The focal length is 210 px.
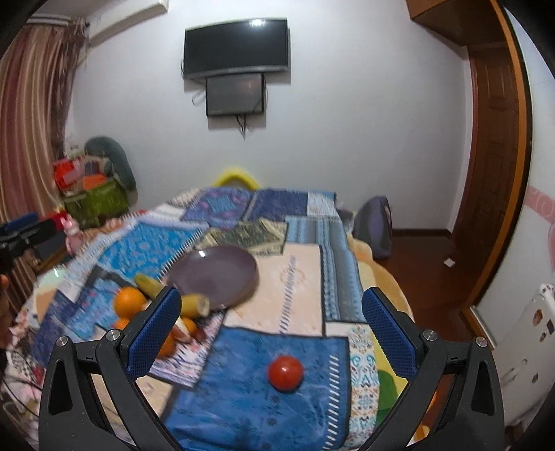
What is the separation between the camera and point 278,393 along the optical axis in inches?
8.77

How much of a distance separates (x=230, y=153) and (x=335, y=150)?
2.454 ft

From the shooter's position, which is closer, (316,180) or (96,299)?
(96,299)

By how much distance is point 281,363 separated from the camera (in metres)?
0.236

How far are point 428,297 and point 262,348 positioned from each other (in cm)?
132.1

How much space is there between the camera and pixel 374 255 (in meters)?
1.415

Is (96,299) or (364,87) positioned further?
(364,87)

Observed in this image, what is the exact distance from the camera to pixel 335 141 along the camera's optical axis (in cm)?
137.2

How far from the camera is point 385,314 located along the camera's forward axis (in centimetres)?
8.3

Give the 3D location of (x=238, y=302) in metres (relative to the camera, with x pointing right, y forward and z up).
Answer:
(-0.059, 0.372, -0.132)

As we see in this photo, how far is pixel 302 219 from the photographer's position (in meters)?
0.670

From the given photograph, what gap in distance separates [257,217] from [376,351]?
530mm

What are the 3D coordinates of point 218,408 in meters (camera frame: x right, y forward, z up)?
(-0.066, 0.192, -0.222)

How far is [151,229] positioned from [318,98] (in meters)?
1.299

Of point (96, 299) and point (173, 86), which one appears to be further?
point (173, 86)

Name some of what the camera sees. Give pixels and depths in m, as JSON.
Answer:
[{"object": "tomato", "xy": [285, 374], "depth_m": 0.224}]

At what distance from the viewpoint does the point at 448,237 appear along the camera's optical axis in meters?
1.634

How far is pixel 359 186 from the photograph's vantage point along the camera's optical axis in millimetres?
1520
